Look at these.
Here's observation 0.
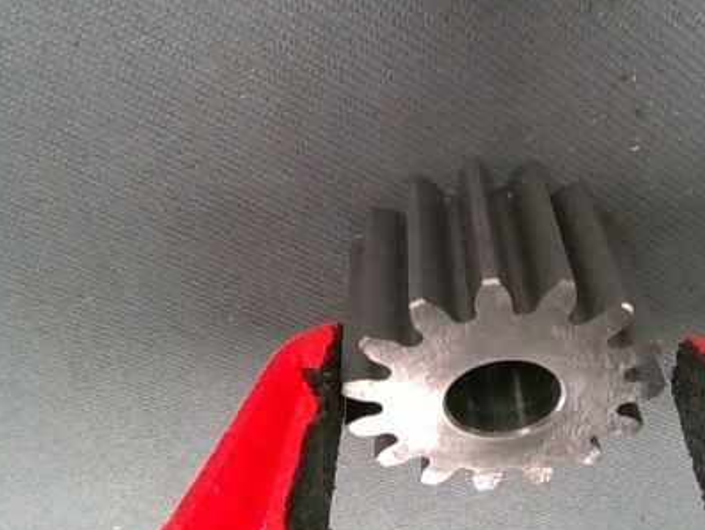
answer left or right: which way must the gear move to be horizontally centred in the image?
Left.
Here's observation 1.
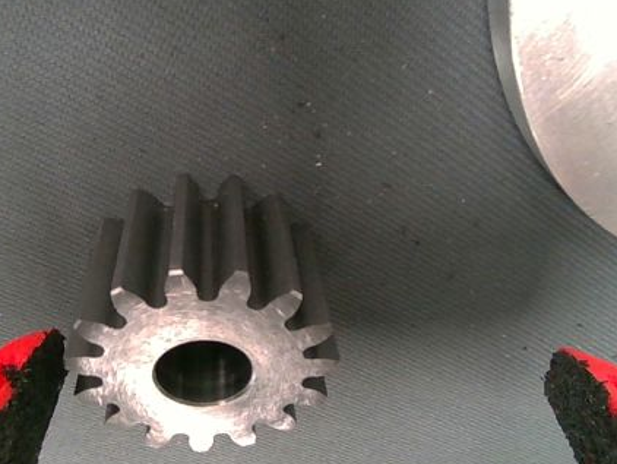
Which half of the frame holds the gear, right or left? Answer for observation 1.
Left.
